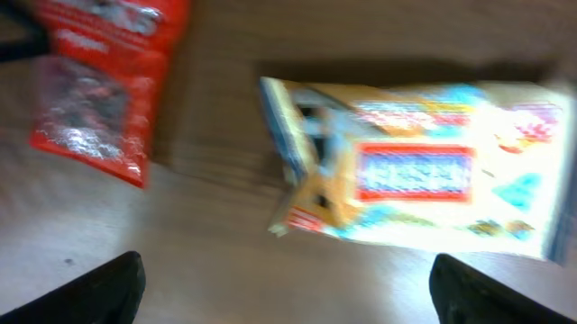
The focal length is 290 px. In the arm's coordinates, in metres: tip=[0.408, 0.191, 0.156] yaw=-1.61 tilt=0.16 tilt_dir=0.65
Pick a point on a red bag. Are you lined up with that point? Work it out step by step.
Red bag: at (114, 36)
Where the gripper would land: (305, 153)
Gap right in the picture ≈ -0.141 m
Gap up in the picture ≈ 0.086 m
Picture right, in the arm's axes = (cos(yaw), sin(yaw)) = (cos(-1.61), sin(-1.61)) = (-0.039, -0.999)
Picture up, in the arm's axes = (-sin(yaw), cos(yaw)) = (0.999, -0.039)
Move = gap right × picture right + gap up × picture up = -0.141 × (-0.039, -0.999) + 0.086 × (0.999, -0.039) = (0.091, 0.138) m
New position = tip + move = (0.408, 0.191) + (0.091, 0.138) = (0.499, 0.329) m
Distance to move = √(0.091² + 0.138²) = 0.165 m
Lined up (within 0.02 m)? 0.165 ≥ 0.02, so no
